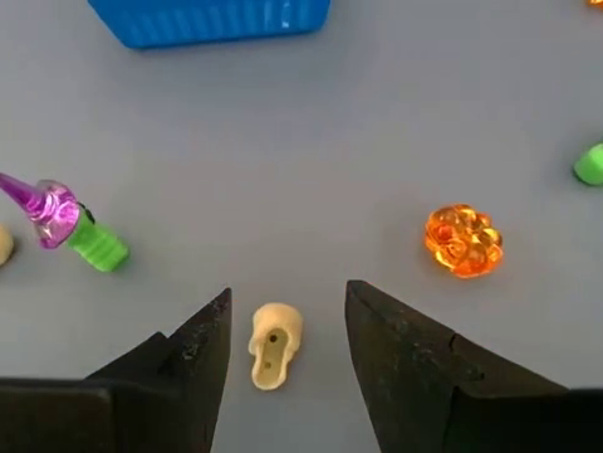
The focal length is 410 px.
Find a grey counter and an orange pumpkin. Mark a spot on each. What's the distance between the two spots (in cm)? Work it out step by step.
Grey counter: pixel (339, 151), depth ≈ 15.1 cm
Orange pumpkin: pixel (464, 239), depth ≈ 12.3 cm
Difference across the image ≈ 4.5 cm
Depth difference = 15.1 − 12.3 = 2.8 cm
Straight-line distance = √(difference across the image² + depth difference²) = √(4.5² + 2.8²) = 5.3 cm
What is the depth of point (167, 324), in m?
0.133
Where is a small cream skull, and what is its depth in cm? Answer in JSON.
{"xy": [275, 342], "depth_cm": 12.4}
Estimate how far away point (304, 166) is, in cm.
15.0
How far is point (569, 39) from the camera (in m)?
0.158
